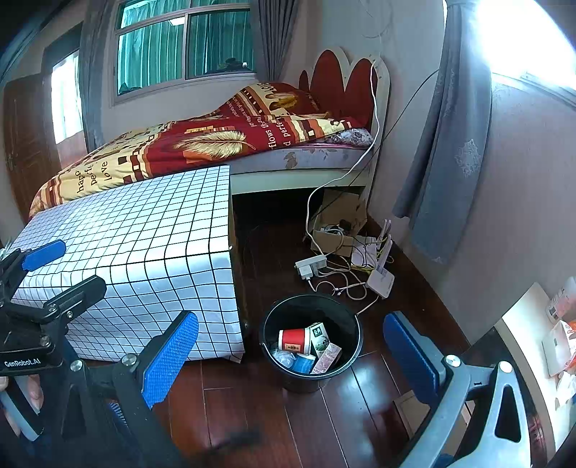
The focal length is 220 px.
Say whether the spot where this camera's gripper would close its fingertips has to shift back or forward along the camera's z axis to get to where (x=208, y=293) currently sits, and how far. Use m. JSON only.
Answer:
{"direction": "forward", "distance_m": 0.314}

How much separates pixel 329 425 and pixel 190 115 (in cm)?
251.2

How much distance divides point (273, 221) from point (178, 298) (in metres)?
0.896

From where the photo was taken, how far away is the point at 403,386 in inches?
22.05

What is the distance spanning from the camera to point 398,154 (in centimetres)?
88.4

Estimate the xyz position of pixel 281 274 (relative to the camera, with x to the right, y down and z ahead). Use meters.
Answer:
(-0.039, 0.115, 0.955)

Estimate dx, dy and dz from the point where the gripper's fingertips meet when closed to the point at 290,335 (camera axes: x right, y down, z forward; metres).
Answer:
(-0.002, 0.184, 0.401)

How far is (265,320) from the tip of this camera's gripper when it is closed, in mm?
403

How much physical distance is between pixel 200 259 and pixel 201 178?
400 mm

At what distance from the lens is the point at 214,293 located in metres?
0.445

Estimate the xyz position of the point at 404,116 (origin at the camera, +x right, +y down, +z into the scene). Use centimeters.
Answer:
(51.5, -59.7, 77.2)

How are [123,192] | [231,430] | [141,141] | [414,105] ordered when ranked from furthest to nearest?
[141,141]
[414,105]
[123,192]
[231,430]

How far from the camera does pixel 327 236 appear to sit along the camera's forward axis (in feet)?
3.308

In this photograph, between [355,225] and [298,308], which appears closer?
[298,308]

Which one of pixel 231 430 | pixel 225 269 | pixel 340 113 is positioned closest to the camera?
pixel 225 269

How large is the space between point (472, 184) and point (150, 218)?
0.862 m

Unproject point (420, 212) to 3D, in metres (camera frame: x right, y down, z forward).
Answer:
(0.423, -0.117, 0.626)

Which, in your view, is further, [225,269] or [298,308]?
[298,308]

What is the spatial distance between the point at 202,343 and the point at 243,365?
0.188 meters

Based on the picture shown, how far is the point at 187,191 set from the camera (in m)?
0.598

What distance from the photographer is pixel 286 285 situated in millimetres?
911

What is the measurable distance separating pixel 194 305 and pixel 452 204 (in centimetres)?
72.1

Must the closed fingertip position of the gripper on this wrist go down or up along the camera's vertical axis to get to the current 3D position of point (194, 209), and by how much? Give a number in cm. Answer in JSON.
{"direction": "up", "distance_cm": 13.3}

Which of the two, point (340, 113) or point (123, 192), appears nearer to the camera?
point (123, 192)

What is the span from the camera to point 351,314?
52.1 centimetres

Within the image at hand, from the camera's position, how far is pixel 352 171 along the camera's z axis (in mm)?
1033

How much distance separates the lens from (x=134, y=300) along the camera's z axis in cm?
38.8
